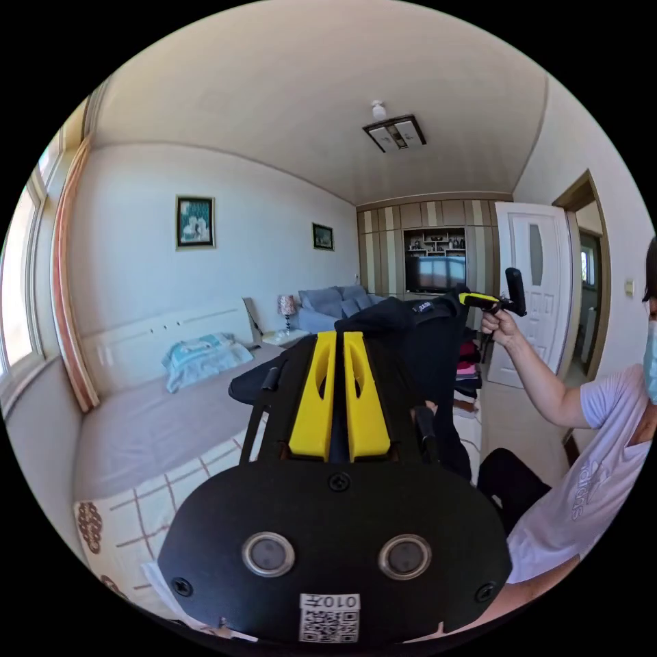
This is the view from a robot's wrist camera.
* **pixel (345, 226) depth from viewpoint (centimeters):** 377.4
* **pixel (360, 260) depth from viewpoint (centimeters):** 439.2
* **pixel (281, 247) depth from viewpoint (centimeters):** 261.9
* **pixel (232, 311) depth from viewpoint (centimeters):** 212.5
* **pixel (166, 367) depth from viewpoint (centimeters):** 145.4
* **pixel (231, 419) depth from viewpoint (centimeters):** 95.0
